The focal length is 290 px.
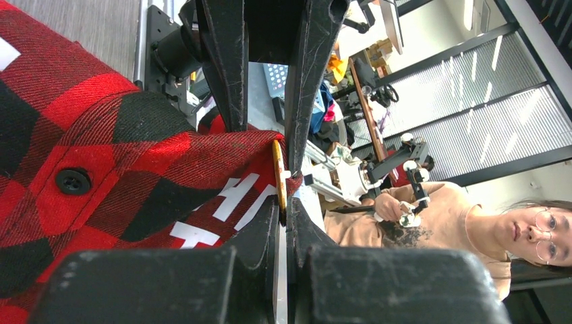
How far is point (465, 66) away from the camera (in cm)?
346.9

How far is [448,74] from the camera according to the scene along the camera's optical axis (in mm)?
3553

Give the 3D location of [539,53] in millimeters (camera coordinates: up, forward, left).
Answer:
(1076, 2838, -2494)

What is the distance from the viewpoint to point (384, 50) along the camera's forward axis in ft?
13.23

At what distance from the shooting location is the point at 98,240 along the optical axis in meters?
0.14

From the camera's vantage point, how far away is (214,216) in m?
0.16

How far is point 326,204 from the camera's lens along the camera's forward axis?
3.556 feet

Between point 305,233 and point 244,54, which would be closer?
point 305,233

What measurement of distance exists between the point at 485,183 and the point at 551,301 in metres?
1.52

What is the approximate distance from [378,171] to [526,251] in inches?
17.98

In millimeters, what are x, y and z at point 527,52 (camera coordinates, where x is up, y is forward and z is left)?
(1186, 3107, -2608)

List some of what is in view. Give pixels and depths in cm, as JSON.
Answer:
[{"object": "thin gold brooch", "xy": [278, 172], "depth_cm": 13.2}]

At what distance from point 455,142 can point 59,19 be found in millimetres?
3734

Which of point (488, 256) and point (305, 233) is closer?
point (305, 233)

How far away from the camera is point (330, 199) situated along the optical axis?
3.270 ft

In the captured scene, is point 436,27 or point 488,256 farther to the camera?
point 436,27

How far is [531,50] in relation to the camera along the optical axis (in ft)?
9.64

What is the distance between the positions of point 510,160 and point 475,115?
24.57 inches
